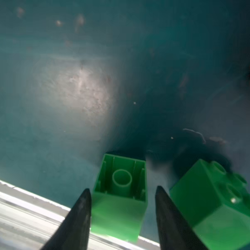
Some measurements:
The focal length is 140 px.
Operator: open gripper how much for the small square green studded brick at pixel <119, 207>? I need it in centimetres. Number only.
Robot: 3.1
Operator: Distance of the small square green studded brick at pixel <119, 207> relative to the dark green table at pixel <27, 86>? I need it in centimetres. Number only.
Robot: 9.0
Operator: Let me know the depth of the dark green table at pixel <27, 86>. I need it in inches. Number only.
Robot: 3.6
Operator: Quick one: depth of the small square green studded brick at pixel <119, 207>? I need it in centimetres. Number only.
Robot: 7.9
